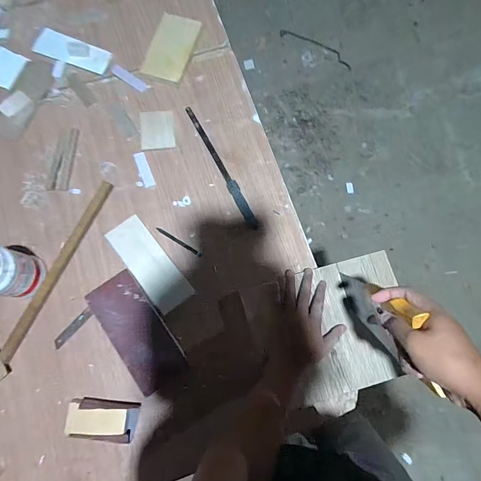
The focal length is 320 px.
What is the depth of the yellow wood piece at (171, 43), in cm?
70.5
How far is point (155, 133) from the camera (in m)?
0.67
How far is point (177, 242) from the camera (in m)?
0.61
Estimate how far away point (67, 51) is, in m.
0.70
